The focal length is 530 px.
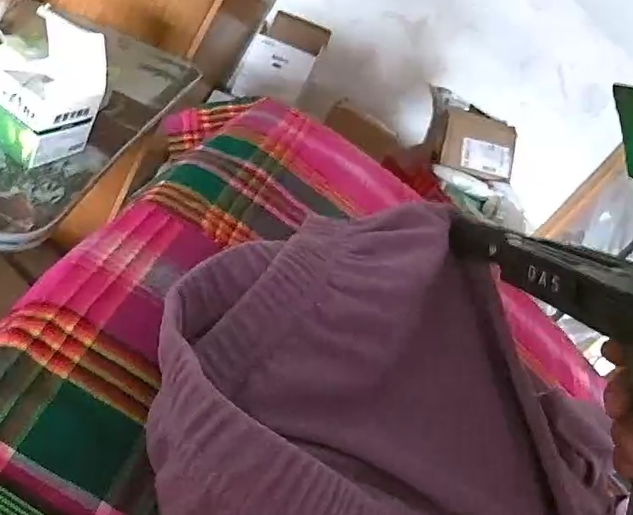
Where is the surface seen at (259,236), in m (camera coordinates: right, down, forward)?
(-0.035, -0.013, 0.332)

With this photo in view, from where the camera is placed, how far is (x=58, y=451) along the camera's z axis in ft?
0.522

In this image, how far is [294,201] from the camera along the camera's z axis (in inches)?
15.49

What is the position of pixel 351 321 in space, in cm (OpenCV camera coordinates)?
(1.7, 3.0, 24.8)

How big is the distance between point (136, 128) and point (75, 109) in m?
0.157

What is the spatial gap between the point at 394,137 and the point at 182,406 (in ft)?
3.823

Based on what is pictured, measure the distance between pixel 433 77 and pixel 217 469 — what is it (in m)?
1.405

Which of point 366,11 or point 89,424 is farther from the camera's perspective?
point 366,11

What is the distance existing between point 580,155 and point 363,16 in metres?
0.700

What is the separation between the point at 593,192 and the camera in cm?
143.4

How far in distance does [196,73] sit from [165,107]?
0.200 meters

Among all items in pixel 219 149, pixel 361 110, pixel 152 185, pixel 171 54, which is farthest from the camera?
pixel 361 110

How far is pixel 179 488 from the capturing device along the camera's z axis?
155 mm

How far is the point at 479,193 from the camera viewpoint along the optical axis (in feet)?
4.236

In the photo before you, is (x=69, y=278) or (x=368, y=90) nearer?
(x=69, y=278)

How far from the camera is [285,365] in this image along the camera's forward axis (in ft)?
0.742

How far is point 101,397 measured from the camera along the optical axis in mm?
186

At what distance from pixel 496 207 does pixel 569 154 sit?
0.363 meters

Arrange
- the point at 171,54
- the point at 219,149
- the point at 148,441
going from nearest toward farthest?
1. the point at 148,441
2. the point at 219,149
3. the point at 171,54

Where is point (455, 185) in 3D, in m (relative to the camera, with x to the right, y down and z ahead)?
(0.351, -0.191, 1.291)

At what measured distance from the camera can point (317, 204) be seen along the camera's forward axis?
414 mm

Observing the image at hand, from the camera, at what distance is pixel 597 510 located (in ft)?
1.158
